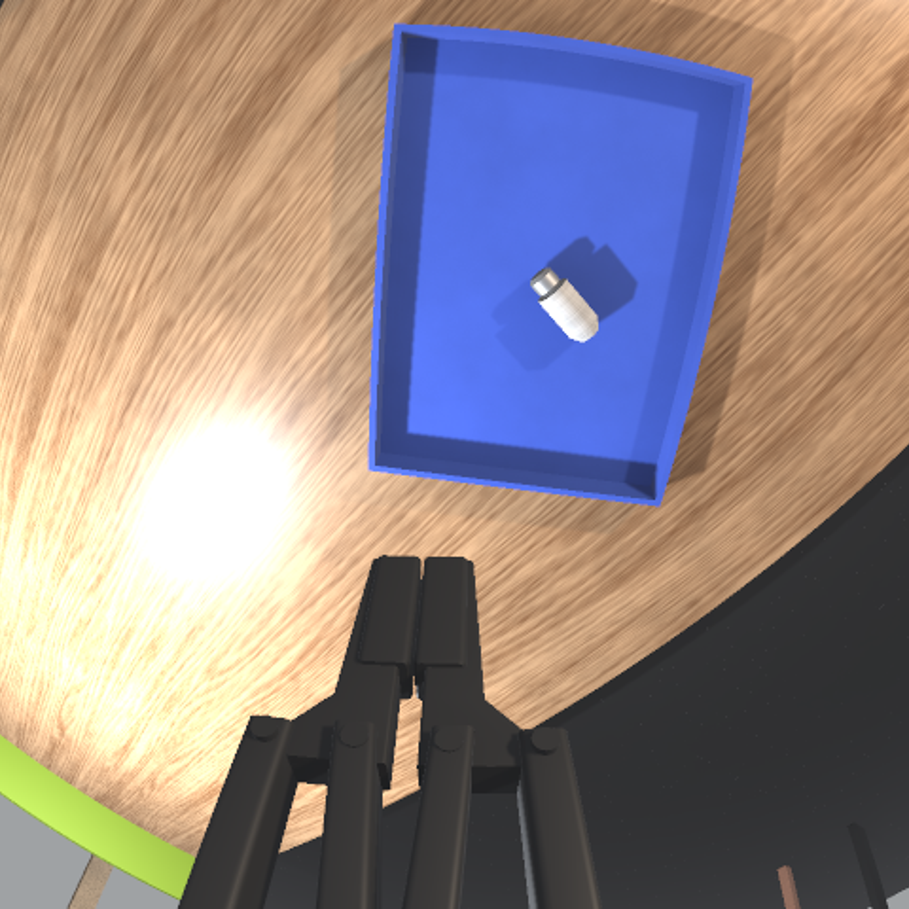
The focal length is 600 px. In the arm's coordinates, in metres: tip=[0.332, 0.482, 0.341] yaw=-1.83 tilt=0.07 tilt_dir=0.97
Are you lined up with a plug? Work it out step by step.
Plug: at (565, 305)
Spot straight below the gripper: (487, 288)
Gap right in the image ≈ 0.051 m
Gap up in the image ≈ -0.004 m
Image right, in the arm's axes = (cos(yaw), sin(yaw)) = (cos(-1.83), sin(-1.83)) = (-0.256, -0.967)
Image up, in the arm's axes = (-sin(yaw), cos(yaw)) = (0.967, -0.256)
Move = gap right · image right + gap up · image up = 0.051 · (-0.256, -0.967) + (-0.004) · (0.967, -0.256) = (-0.017, -0.048) m
Goal = tip + move = (0.332, 0.482) + (-0.017, -0.048) = (0.315, 0.434) m
Length of the move = √((-0.017)² + (-0.048)²) = 0.051 m
Lined up (within 0.02 m)? 0.051 ≥ 0.02, so no
